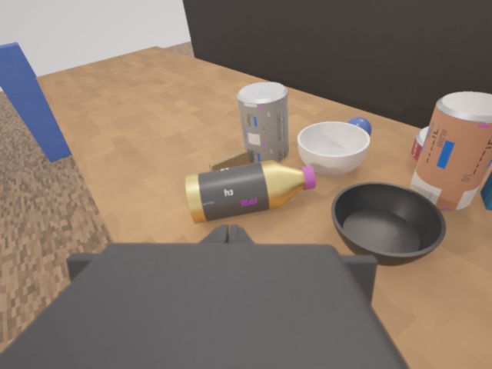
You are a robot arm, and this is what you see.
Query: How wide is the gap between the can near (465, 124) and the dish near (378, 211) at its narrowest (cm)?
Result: 2.3
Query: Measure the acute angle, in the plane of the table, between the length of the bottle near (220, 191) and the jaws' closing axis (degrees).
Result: 9
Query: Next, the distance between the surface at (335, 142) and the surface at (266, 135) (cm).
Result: 12.5
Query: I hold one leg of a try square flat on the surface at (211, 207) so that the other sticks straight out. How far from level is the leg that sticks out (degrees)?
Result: 14
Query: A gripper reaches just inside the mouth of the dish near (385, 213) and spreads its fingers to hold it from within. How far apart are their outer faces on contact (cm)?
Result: 10.2
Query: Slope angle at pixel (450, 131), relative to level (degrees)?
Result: 90
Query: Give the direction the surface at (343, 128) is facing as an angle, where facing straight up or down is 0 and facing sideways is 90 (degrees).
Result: 87
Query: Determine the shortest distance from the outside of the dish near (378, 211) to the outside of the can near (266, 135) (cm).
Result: 13.2
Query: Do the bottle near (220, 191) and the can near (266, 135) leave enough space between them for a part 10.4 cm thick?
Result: no
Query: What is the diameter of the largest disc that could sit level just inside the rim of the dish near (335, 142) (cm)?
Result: 9.4
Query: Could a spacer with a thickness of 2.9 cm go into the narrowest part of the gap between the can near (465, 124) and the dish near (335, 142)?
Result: yes
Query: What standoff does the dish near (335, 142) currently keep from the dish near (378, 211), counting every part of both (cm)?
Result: 4.7
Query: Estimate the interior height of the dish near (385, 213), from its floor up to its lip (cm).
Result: 3.1
